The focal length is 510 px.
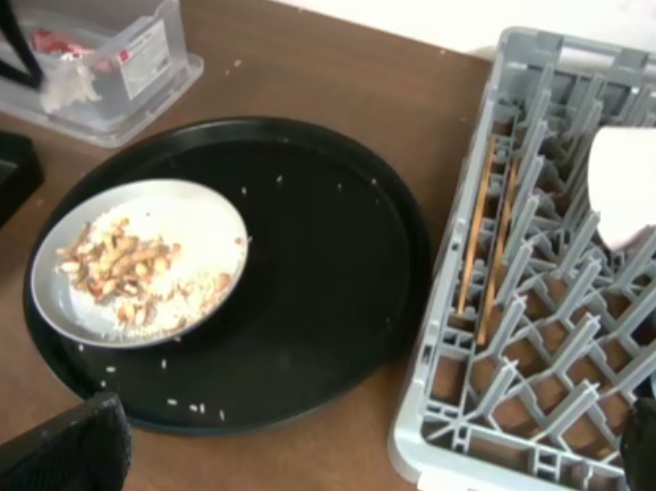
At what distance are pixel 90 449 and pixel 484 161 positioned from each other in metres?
0.44

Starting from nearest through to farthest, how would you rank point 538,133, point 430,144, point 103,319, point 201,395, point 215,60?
point 201,395 → point 103,319 → point 538,133 → point 430,144 → point 215,60

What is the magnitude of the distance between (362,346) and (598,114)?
1.328ft

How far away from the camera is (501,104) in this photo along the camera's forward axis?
624mm

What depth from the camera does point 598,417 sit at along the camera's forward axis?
38.3 centimetres

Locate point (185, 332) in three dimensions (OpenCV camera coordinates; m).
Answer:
(-0.120, 0.074, 0.450)

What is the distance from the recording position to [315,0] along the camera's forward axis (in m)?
0.79

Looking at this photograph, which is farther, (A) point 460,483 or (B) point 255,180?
(B) point 255,180

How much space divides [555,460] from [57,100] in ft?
1.97

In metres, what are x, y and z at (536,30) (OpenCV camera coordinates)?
(0.244, -0.251, 0.574)

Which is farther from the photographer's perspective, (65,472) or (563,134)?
(563,134)

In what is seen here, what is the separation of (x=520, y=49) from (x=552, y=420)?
0.43 m

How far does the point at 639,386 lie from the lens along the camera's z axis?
39.4cm

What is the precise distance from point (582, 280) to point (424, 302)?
0.13m

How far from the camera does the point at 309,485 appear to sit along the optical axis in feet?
1.23

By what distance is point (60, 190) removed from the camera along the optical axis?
56.2 centimetres

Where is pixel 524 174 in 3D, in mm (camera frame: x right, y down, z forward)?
(204, -74, 516)

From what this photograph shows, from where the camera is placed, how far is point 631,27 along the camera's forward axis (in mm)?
599

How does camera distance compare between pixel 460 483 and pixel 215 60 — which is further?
pixel 215 60

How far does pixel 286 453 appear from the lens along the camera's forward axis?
390 mm

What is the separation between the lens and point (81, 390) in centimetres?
40.8

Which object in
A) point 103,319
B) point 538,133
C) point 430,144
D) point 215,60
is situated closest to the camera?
point 103,319

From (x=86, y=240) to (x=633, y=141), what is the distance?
50.6 centimetres
